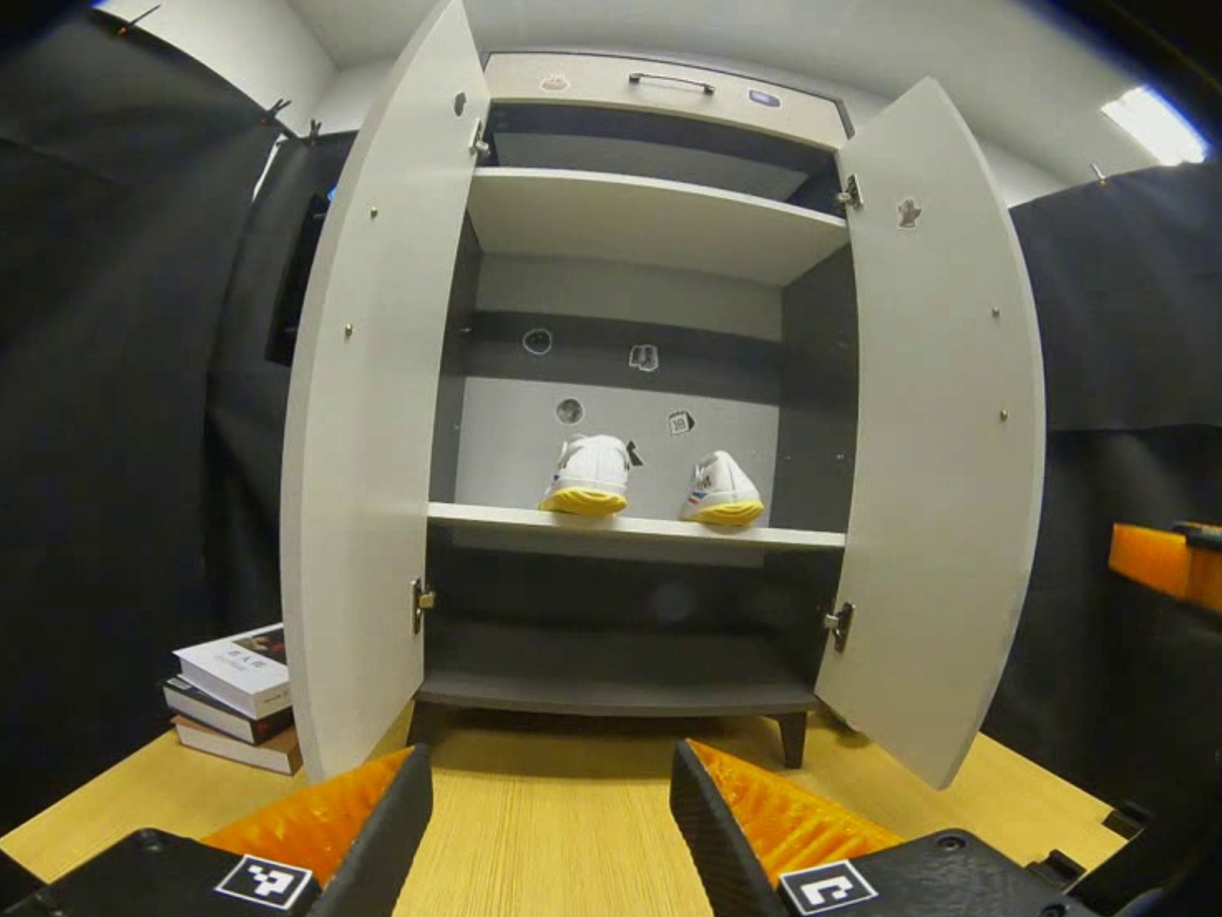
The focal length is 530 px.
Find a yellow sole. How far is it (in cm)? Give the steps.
Position in the image: (581, 502)
Endpoints: (543, 501), (626, 501)
Size in the image = 626 − 543 = 83 px
True size ≈ 7.5 cm
Distance = focal length × true size / size in the image = 530 × 7.5 / 83 = 47.9 cm
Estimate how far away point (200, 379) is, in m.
0.731
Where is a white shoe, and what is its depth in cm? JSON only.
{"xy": [721, 502], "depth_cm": 46.9}
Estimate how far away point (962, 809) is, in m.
0.400
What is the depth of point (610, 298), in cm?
69.1
